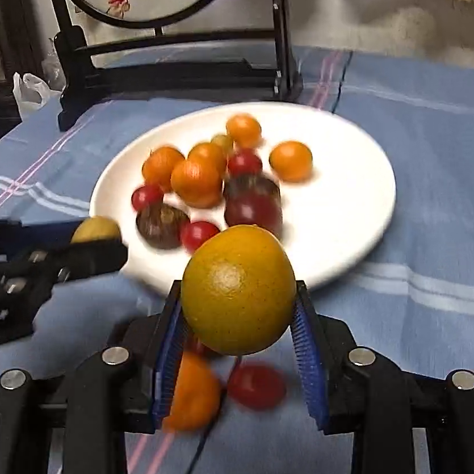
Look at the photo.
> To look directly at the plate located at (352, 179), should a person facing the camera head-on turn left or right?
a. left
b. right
a
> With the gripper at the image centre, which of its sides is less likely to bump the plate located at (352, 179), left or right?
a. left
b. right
a
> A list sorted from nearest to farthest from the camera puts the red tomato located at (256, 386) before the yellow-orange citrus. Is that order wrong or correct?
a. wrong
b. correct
a
